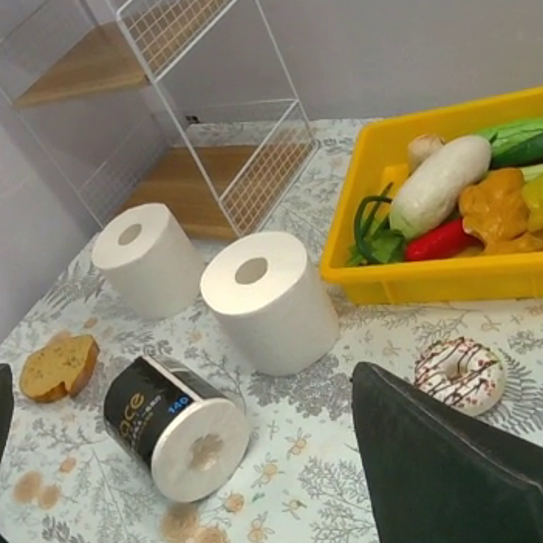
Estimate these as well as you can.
Which side edge of the image does the carried roll near 177,424 fail to be nearer to than the white donut, right or left?
right
If someone wants to set a spoon beside the white donut on the side opposite the gripper, which side, left or right, in the camera's view should they use?
right
Suppose the white roll near 263,291 stays put and the carried roll near 177,424 is blown away from it. Would the carried roll near 177,424 drift to the right in the photo?
no
Would a rule saying the gripper must be to the left of the white roll near 263,291, in the camera's view, be satisfied?
yes
Turn the image a quarter turn anticlockwise: which of the white roll near 263,291 or the carried roll near 177,424 is then nearer the right-hand edge?
the carried roll
